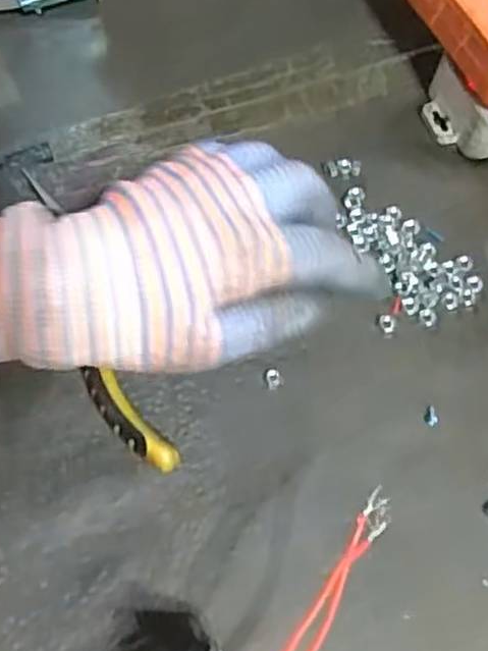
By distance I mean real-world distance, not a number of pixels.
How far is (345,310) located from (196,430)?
0.09 meters

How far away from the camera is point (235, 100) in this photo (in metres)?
0.40

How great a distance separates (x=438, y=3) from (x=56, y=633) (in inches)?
12.97

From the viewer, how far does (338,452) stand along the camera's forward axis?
316 mm

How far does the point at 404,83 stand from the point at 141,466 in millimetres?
254

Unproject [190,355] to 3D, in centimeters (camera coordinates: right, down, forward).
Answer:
(-1.9, 1.0, 27.1)

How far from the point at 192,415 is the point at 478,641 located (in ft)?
0.45

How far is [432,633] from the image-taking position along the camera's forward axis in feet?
0.95

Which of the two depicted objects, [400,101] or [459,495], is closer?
[459,495]

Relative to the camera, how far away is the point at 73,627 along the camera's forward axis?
28.3cm

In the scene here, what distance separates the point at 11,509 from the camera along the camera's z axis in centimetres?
29.9

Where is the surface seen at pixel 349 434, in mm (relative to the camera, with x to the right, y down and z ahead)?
(45, 45, 319)

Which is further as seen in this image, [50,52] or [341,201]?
[50,52]

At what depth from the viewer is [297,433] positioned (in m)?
0.32

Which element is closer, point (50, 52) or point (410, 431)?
point (410, 431)

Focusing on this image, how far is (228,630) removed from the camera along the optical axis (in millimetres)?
285

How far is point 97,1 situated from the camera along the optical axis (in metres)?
0.41

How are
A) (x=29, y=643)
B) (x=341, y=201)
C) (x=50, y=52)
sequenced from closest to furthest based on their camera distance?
(x=29, y=643) → (x=341, y=201) → (x=50, y=52)

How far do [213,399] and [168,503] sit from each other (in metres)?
0.05

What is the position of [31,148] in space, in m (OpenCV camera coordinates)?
(-0.110, -0.092, 0.373)

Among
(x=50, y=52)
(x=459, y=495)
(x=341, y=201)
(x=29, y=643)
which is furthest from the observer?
(x=50, y=52)

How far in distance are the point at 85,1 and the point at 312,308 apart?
9.77 inches

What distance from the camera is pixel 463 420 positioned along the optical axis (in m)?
0.32
